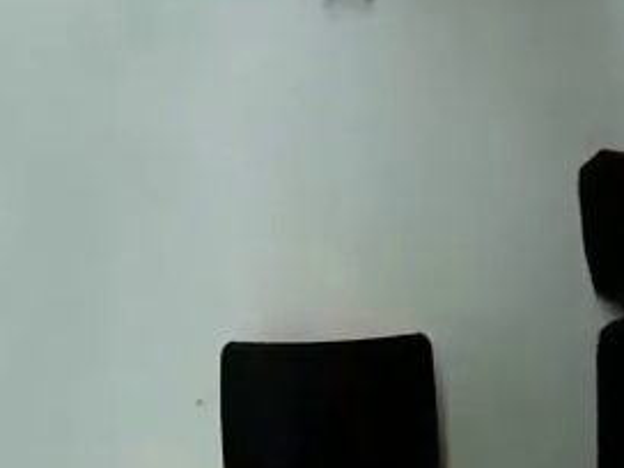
Tell me how far it is between pixel x=189, y=345 and pixel x=203, y=363. Answer in centimeters. Answer in JSON.
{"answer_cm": 0.7}
Estimate the camera's range to pixel x=381, y=196. Answer in centimeters. Answer in JSON.
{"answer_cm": 15.6}
how much behind pixel x=336, y=375 is pixel x=308, y=102
Answer in centimeters. Answer in JSON.
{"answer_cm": 6.6}
distance from pixel x=308, y=102 to pixel x=381, y=196 (centimeters)? Answer in JSON.
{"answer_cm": 4.5}
Estimate the true distance between pixel x=336, y=375 and pixel x=225, y=336. Answer in centimeters. Answer in JSON.
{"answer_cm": 4.8}
Estimate how far from the lens pixel x=203, y=363 is. Answer in centimeters. Answer in JSON.
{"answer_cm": 13.9}
Work out how far pixel x=388, y=258 is from the camera's viewpoint. Answer in centimeters. Answer in JSON.
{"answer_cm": 14.8}
